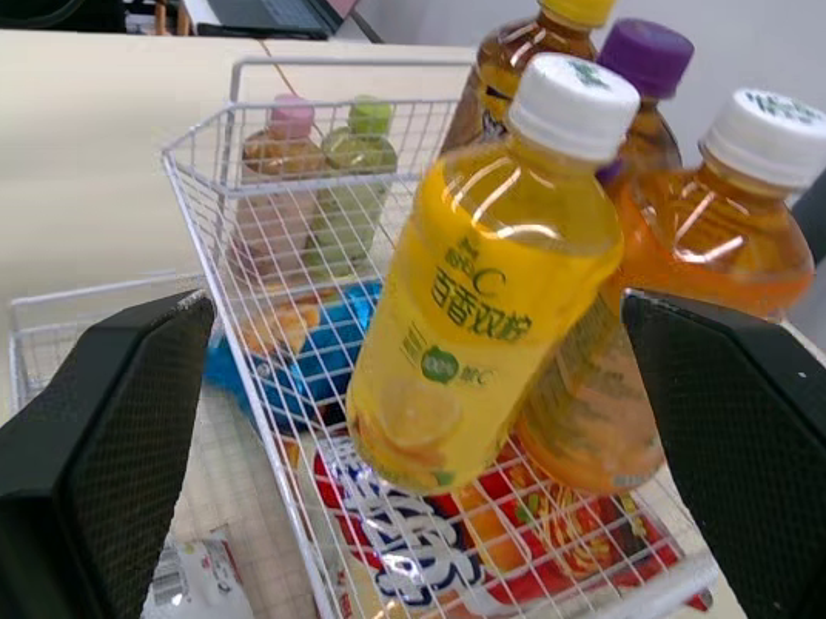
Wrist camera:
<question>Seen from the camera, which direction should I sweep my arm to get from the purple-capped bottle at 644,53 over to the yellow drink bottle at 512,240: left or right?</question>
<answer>left</answer>
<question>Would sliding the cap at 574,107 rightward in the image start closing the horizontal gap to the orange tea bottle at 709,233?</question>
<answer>yes</answer>
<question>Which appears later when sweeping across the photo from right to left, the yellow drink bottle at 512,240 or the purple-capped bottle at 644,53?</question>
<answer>the yellow drink bottle</answer>
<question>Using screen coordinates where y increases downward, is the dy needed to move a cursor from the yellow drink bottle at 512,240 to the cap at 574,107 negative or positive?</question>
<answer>negative</answer>
